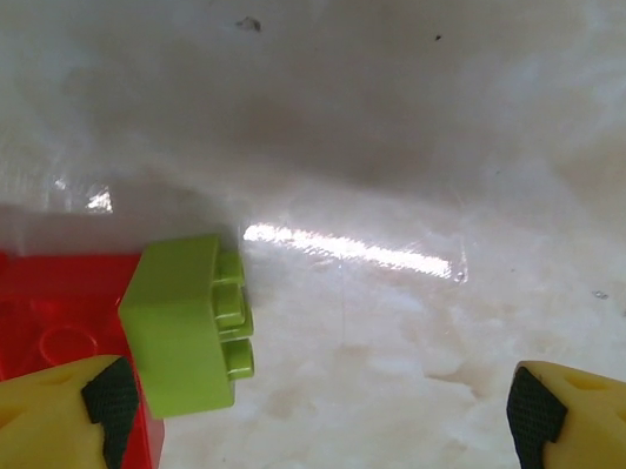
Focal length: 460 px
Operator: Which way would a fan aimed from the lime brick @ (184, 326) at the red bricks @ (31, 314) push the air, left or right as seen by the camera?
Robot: left
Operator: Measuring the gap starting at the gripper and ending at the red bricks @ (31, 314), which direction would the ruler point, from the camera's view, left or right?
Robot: left
